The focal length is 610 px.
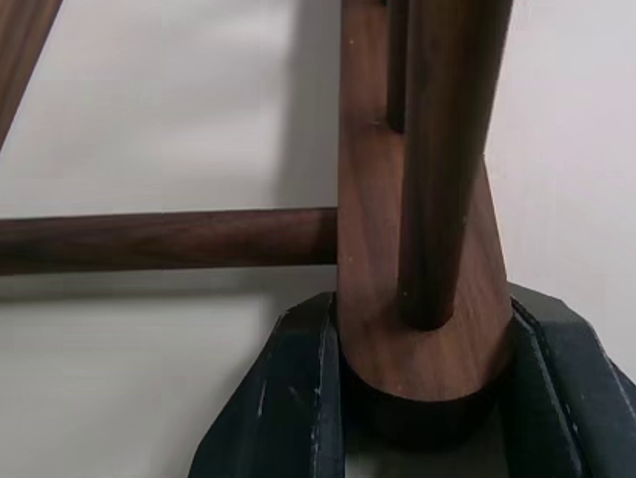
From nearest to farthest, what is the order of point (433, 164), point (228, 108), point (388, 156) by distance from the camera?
point (433, 164), point (388, 156), point (228, 108)

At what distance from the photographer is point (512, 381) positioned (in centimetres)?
8.0

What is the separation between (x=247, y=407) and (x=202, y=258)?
4.4 cm

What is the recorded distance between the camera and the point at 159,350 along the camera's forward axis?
117mm

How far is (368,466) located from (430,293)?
0.120 feet

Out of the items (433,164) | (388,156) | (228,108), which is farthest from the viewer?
(228,108)

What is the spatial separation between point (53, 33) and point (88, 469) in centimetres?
13.3

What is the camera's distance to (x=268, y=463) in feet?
0.208

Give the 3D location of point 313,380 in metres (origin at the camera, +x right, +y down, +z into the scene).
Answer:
(0.000, 0.016, 0.070)

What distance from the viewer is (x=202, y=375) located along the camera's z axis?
0.113 meters

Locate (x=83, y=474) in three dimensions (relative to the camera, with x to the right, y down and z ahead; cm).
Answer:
(-3.9, 4.0, 10.4)

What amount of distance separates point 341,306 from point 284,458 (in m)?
0.028

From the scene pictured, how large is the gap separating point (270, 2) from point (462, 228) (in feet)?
0.462

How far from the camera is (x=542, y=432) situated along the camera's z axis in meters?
0.067

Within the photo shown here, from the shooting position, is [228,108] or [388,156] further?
[228,108]

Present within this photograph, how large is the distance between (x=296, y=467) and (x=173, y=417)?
52 mm

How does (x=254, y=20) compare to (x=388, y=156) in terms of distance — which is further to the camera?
(x=254, y=20)

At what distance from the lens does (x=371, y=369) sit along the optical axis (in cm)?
8.0

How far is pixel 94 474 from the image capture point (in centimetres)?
10.3

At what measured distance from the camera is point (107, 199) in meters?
0.144

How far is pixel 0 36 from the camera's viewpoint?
15.1 cm

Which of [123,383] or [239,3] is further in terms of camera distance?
[239,3]

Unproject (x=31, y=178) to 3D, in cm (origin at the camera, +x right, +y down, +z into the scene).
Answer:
(-6.9, -1.5, 15.1)
